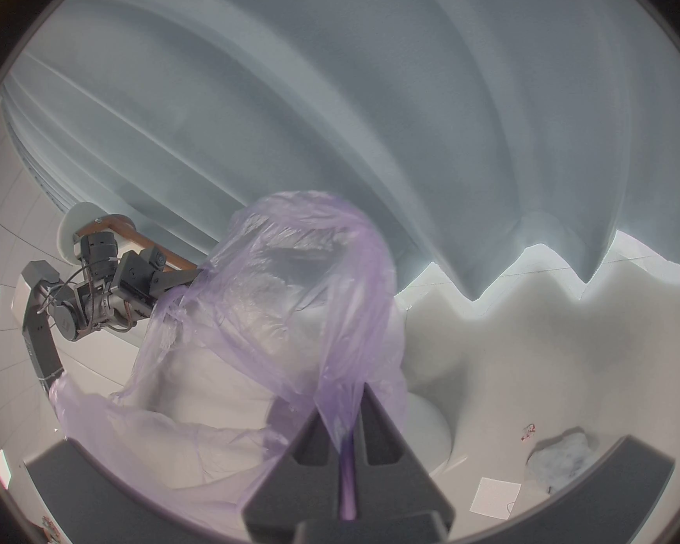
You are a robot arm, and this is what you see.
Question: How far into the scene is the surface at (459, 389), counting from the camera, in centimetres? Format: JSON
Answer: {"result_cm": 29.6}

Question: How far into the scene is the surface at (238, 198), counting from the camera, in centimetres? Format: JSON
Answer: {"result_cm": 29.6}

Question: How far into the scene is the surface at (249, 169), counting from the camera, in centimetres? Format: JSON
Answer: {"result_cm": 27.7}

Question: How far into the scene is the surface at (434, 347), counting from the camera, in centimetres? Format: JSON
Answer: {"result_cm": 37.6}

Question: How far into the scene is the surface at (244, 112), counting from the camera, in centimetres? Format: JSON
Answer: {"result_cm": 22.6}

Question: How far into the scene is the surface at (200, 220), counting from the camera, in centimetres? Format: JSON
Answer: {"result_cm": 39.8}

